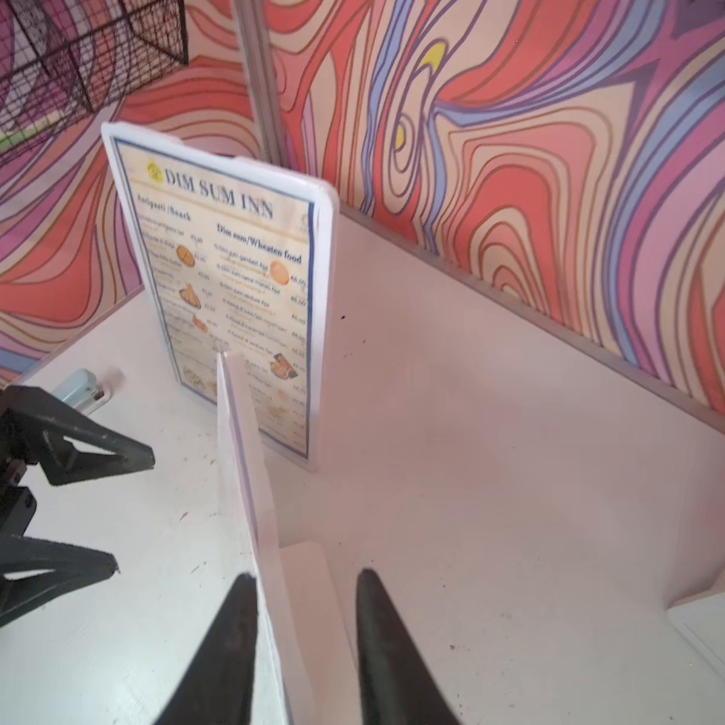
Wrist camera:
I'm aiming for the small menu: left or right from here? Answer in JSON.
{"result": "left"}
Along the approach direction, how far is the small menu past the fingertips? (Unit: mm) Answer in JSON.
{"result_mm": 280}
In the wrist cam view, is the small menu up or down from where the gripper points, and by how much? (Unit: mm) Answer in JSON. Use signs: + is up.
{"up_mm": 28}
